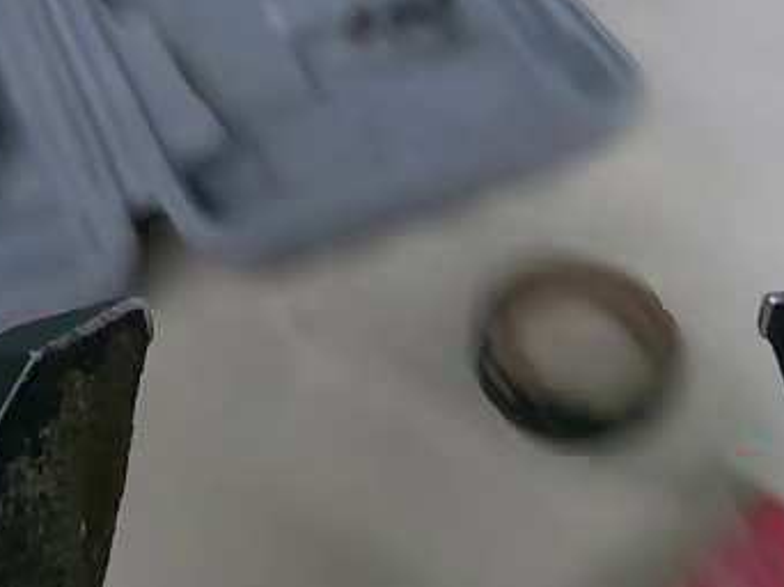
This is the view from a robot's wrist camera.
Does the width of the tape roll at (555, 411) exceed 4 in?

Nope

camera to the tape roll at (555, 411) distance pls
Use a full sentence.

The tape roll at (555, 411) is at a depth of 191 mm.

